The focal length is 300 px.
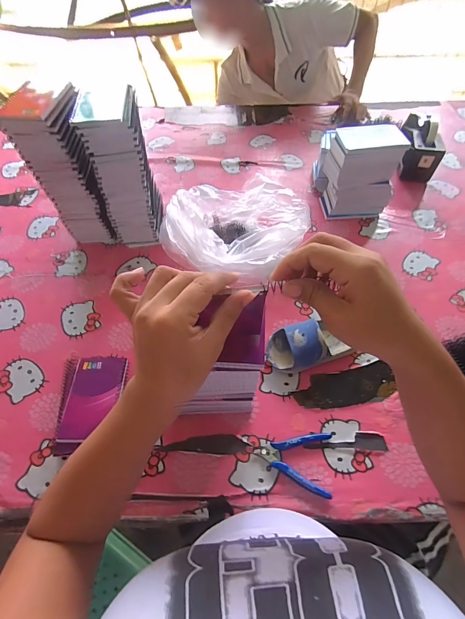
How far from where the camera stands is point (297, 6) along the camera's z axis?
3.129ft

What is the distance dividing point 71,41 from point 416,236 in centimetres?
173.8

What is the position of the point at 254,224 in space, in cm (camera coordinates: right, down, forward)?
(5.3, -20.5, 73.1)

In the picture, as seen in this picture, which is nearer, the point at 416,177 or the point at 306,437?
the point at 306,437

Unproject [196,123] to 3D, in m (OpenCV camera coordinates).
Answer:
(-0.120, -0.626, 1.016)

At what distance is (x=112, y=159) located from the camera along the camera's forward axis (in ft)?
1.753

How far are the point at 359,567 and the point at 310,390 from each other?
1.084 feet

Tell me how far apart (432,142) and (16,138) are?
0.943 meters

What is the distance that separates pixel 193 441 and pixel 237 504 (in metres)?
0.110

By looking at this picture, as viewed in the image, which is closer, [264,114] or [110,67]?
[264,114]

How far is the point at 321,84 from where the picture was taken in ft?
3.684

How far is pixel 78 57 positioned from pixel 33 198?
1.125 meters

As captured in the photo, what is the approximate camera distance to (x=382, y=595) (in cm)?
18.5

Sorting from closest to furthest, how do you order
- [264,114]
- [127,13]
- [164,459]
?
[164,459] → [264,114] → [127,13]

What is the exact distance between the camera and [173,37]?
136.7 centimetres

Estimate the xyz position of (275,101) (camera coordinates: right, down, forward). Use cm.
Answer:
(16.0, -77.5, 112.3)

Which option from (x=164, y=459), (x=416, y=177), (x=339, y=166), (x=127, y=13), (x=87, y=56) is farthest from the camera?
(x=87, y=56)

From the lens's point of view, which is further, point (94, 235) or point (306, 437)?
point (94, 235)

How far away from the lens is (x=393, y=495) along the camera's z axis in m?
0.443

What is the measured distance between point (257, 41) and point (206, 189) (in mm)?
738

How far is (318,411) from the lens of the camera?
0.506 meters

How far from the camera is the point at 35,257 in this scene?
2.320ft

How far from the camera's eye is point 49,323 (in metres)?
0.607
